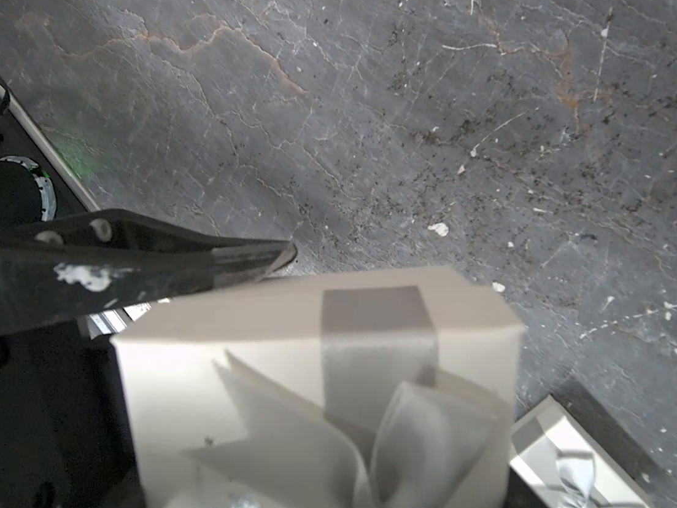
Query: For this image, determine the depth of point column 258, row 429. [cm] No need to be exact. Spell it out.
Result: eight centimetres
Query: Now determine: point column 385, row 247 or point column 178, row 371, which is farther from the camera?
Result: point column 385, row 247
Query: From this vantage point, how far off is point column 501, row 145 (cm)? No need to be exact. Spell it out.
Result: twenty-six centimetres
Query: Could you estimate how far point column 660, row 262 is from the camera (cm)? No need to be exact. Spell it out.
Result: twenty-five centimetres
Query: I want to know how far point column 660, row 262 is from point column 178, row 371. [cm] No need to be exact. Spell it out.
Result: twenty-eight centimetres
